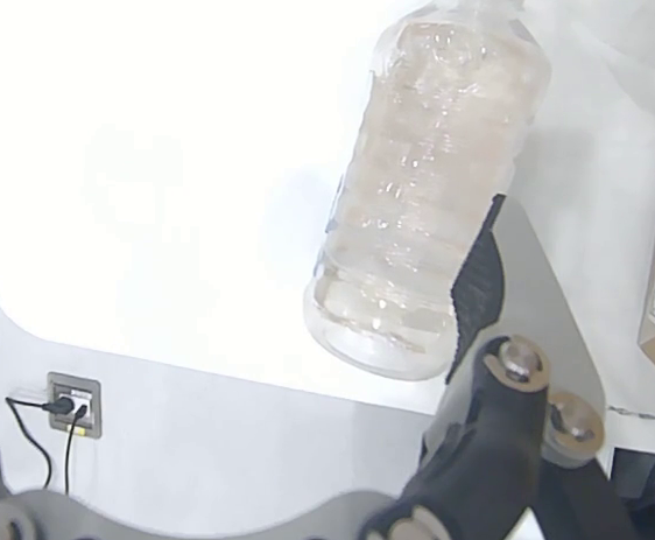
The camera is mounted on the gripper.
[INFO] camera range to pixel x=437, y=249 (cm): 22.1
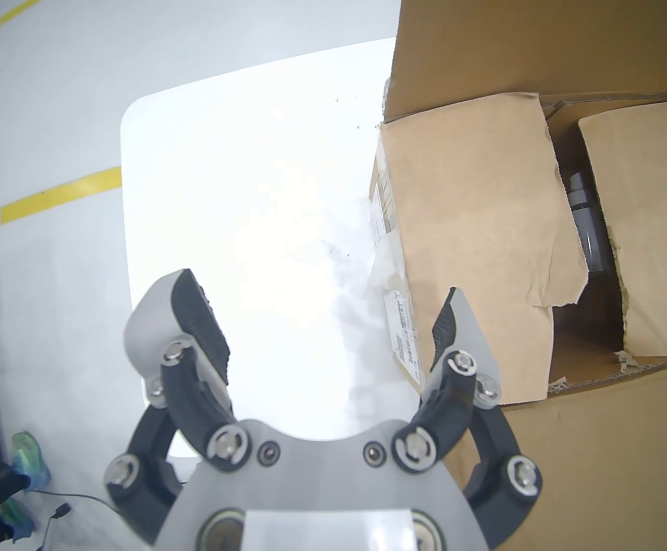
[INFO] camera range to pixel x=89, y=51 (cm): 111.2
